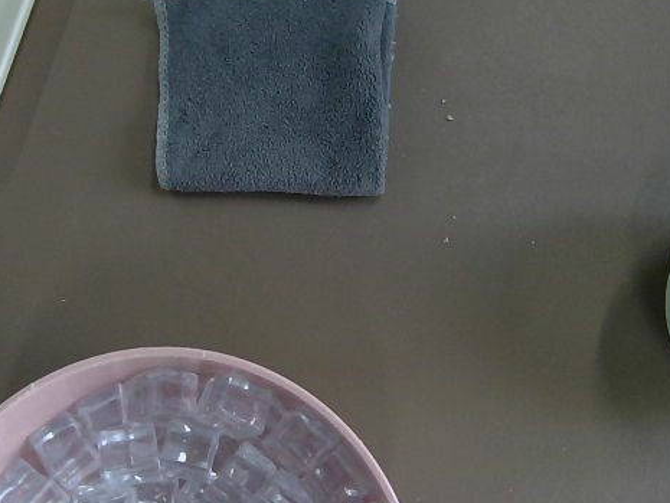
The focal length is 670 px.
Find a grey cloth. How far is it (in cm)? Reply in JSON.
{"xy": [273, 90], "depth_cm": 36.3}
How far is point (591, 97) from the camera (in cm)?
36.9
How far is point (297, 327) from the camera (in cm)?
35.7
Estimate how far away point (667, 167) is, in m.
0.362
